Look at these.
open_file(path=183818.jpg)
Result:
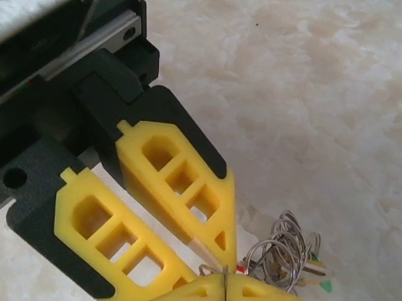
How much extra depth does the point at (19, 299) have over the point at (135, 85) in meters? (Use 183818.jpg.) 0.181 metres
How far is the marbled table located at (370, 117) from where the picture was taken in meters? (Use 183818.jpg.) 0.355 metres
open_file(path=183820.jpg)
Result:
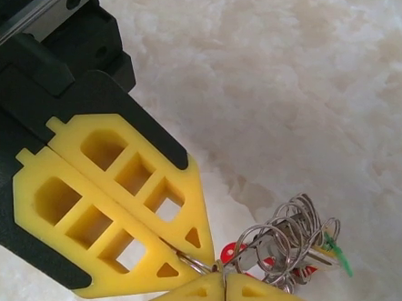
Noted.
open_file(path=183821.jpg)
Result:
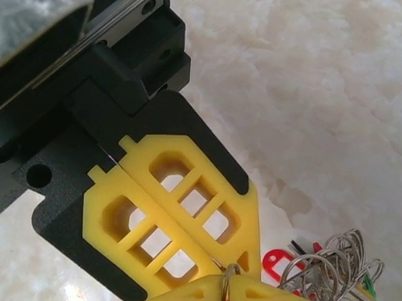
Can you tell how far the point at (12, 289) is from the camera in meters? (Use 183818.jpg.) 0.307 metres
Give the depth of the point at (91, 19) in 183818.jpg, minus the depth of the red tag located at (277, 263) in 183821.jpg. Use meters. -0.146 metres
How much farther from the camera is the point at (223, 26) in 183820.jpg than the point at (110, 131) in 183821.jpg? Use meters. 0.318 metres
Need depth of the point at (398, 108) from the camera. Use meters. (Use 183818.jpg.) 0.357 metres
